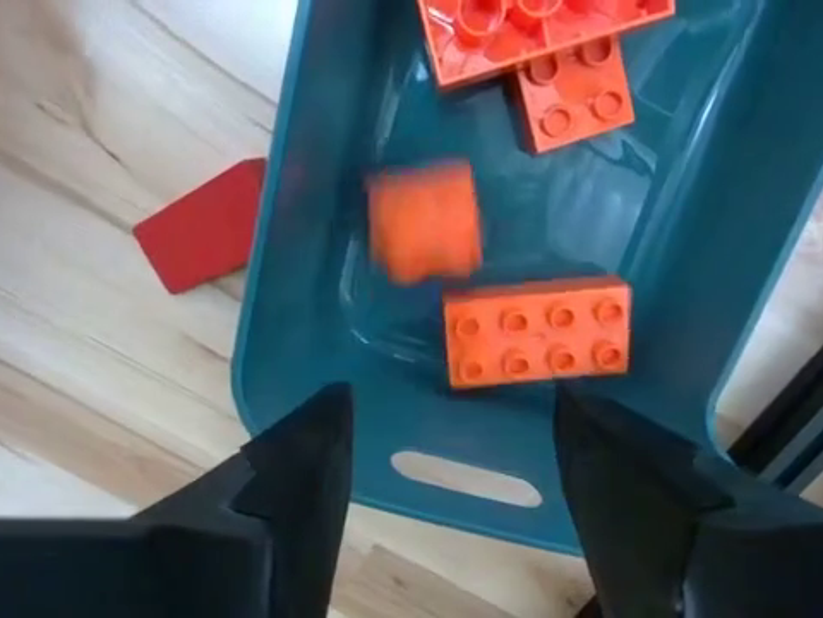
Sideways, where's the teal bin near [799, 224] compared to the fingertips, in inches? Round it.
I'd say 4 in right.
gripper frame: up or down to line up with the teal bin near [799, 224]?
Move the gripper up.
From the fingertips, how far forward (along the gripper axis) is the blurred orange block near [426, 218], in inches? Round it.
3 in forward.
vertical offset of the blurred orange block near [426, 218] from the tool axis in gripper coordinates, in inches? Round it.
It's 1 in up.
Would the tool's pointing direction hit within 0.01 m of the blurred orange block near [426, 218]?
no
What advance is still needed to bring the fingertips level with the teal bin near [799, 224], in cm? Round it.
Something like 6 cm.
